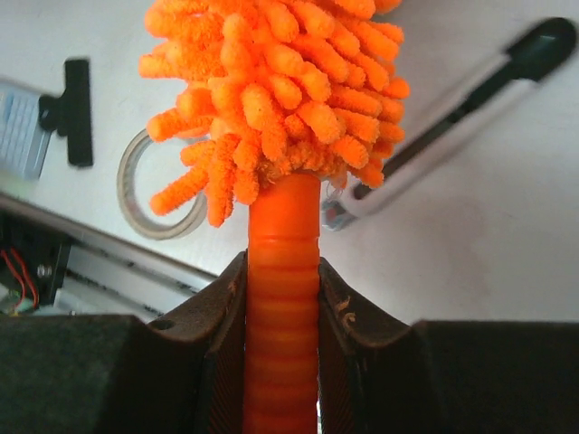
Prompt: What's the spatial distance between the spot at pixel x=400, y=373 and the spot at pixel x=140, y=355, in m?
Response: Close to 0.031 metres.

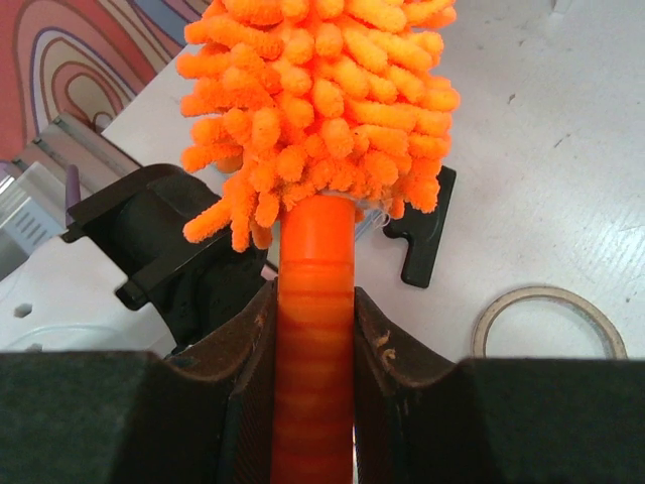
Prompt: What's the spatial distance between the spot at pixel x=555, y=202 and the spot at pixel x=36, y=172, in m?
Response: Close to 0.485 metres.

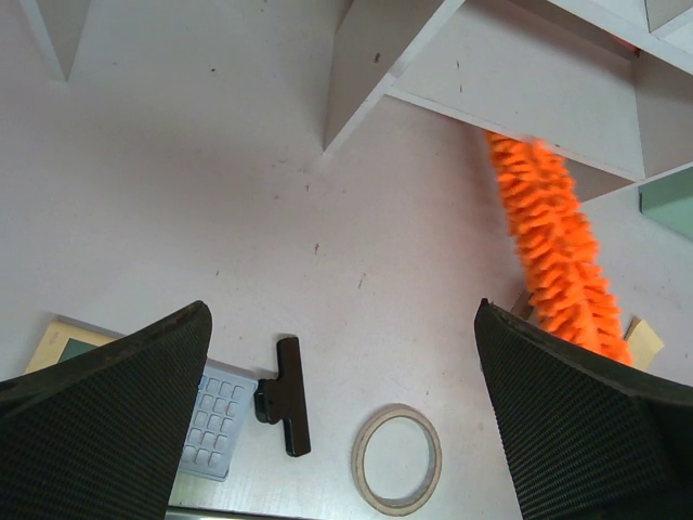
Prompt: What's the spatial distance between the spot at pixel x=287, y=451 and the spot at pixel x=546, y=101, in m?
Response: Close to 0.402 metres.

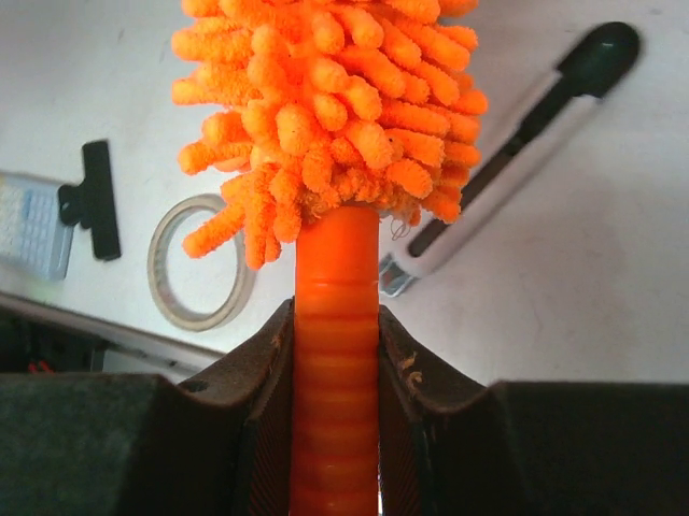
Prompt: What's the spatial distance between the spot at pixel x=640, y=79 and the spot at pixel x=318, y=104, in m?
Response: Close to 0.175 metres.

